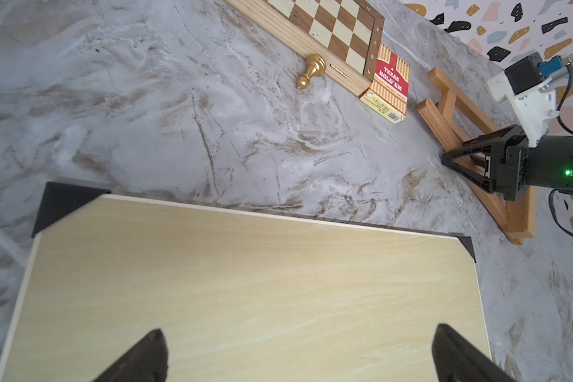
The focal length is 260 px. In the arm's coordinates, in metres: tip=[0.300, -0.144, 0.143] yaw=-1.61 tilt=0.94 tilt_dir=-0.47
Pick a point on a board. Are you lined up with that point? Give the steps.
Board: pixel (297, 310)
Going straight down, the gripper lands at: (219, 317)
Error right in the picture ≈ 0.067 m
Error up in the picture ≈ 0.002 m
Picture right, in the arm's axes = (cos(yaw), sin(yaw)) = (cos(-1.61), sin(-1.61)) = (-0.039, -0.999)
Picture up, in the arm's axes = (-sin(yaw), cos(yaw)) = (0.999, -0.039)
Move = error right * picture right + error up * picture up = 0.067 * (-0.039, -0.999) + 0.002 * (0.999, -0.039) = (-0.001, -0.067) m
Target = tip + move = (0.300, -0.144) + (-0.001, -0.067) = (0.299, -0.211) m
Distance to move = sqrt((-0.001)^2 + (-0.067)^2) = 0.067 m
Lined up (within 0.02 m)? 0.067 >= 0.02, so no
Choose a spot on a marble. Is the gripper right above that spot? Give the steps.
Marble: pixel (100, 74)
Going straight down, the gripper lands at: (219, 317)
Error right in the picture ≈ -0.108 m
Error up in the picture ≈ 0.164 m
Picture right, in the arm's axes = (cos(yaw), sin(yaw)) = (cos(-1.61), sin(-1.61)) = (-0.039, -0.999)
Picture up, in the arm's axes = (-sin(yaw), cos(yaw)) = (0.999, -0.039)
Move = error right * picture right + error up * picture up = -0.108 * (-0.039, -0.999) + 0.164 * (0.999, -0.039) = (0.168, 0.101) m
Target = tip + move = (0.300, -0.144) + (0.168, 0.101) = (0.468, -0.043) m
Distance to move = sqrt(0.168^2 + 0.101^2) = 0.196 m
Lined up (within 0.02 m)? 0.196 >= 0.02, so no
